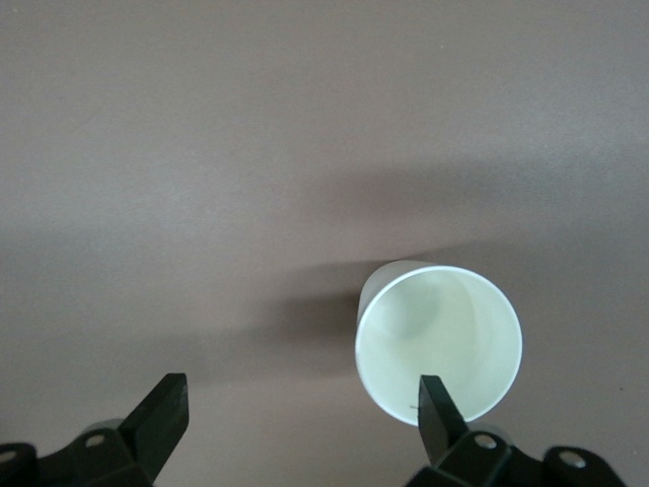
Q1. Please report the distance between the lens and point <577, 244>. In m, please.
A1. about 0.258 metres

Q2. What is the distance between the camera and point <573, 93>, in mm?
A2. about 246 millimetres

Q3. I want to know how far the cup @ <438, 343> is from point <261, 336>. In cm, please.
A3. about 11.6 centimetres

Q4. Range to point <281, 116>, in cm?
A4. about 24.5 centimetres

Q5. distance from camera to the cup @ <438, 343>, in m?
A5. about 0.252 metres

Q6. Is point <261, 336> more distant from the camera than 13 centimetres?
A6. yes

